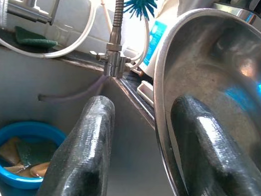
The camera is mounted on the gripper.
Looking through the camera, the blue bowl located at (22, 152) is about 42.1 centimeters away.
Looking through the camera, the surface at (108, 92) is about 46.9 centimeters away.
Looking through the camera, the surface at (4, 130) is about 41.6 centimeters away.
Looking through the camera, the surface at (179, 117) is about 8.8 centimeters away.
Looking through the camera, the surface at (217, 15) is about 15.2 centimeters away.
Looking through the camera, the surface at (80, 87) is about 47.9 centimeters away.
